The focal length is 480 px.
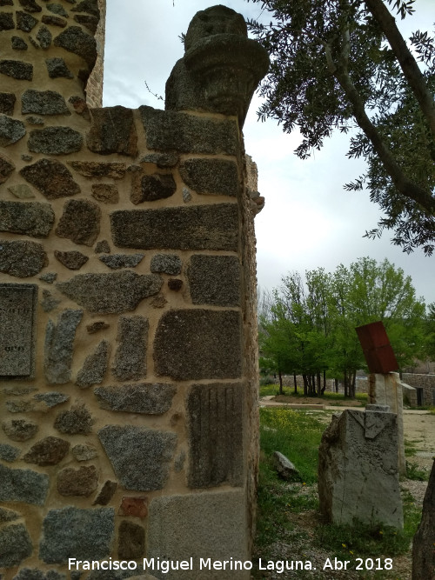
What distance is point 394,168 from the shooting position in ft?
18.0

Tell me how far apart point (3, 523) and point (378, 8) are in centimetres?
510

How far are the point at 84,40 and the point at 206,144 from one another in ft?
2.91

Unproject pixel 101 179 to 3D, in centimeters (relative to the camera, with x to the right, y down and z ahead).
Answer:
(-64, -61, 262)

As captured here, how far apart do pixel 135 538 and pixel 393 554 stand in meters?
2.73

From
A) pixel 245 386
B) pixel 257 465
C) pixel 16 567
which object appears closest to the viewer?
pixel 16 567

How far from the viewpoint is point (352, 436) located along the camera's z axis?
470cm

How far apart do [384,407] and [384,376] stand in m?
2.52

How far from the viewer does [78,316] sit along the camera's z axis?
8.14ft

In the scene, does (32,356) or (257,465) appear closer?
(32,356)

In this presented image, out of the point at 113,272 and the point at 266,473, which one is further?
the point at 266,473

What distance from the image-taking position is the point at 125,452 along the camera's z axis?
7.93ft

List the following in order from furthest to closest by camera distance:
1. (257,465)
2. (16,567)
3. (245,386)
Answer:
(257,465) > (245,386) > (16,567)

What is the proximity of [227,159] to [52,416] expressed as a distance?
1690mm

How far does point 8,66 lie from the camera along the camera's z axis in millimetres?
2570

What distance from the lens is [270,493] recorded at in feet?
18.4

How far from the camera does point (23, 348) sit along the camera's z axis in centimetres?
240

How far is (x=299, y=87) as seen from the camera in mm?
6699

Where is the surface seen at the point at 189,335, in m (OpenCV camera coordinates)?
(-0.15, 0.24, 2.55)

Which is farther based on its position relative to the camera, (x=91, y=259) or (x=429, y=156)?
(x=429, y=156)

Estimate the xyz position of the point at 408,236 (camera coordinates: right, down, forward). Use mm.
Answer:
(2843, -790, 7102)

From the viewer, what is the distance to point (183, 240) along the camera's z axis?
2.63 meters

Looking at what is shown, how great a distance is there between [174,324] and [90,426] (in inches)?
26.3
